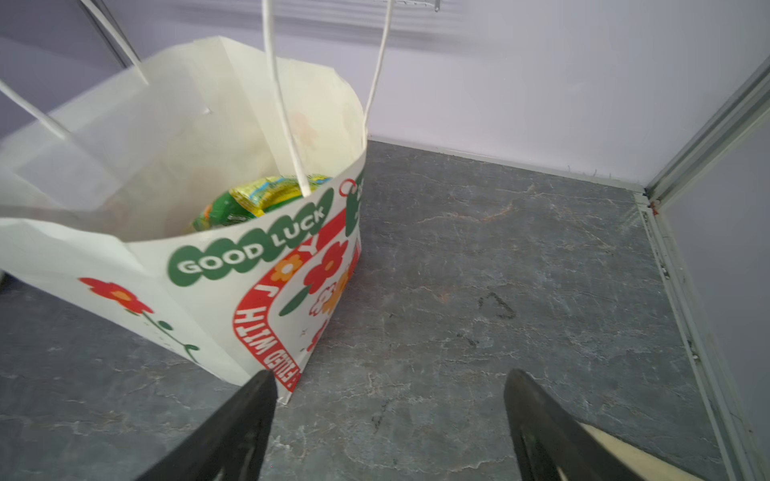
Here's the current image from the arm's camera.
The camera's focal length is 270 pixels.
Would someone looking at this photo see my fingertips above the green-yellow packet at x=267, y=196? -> no
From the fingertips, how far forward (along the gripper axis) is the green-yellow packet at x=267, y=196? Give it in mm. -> 136 mm
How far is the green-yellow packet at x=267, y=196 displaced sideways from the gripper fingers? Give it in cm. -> left by 9.1 cm
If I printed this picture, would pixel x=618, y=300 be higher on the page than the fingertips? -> yes
